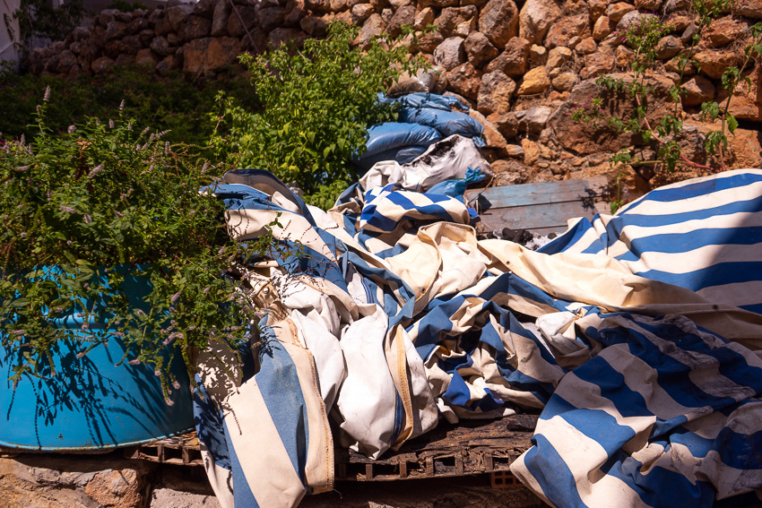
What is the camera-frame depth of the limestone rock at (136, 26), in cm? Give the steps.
Edge pixels: (127, 30), (148, 20)
Actual size across the view: about 28.1 cm
Size in the image = sqrt((148 - 127)^2 + (30 - 20)^2) = 23 px
Focal length: about 490 px
Distance from the camera = focal length * actual size / size in the image = 490 * 28.1 / 23 = 598.7 cm
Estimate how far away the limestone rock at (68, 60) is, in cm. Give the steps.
Edge pixels: (67, 49), (67, 73)
Actual size across the view: about 30.7 cm
Size in the image = 73 - 49 = 24 px
Distance from the camera = focal length * actual size / size in the image = 490 * 30.7 / 24 = 626.8 cm
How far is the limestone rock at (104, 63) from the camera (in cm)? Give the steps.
Edge pixels: (91, 68), (114, 60)
Actual size across the view: about 29.5 cm
Size in the image = sqrt((114 - 91)^2 + (68 - 60)^2) = 24 px
Distance from the camera = focal length * actual size / size in the image = 490 * 29.5 / 24 = 602.3 cm
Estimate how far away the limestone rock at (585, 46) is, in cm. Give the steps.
Edge pixels: (574, 48), (596, 48)
Actual size across the view: about 16.5 cm
Size in the image = 596 - 574 = 22 px
Distance from the camera = focal length * actual size / size in the image = 490 * 16.5 / 22 = 367.5 cm
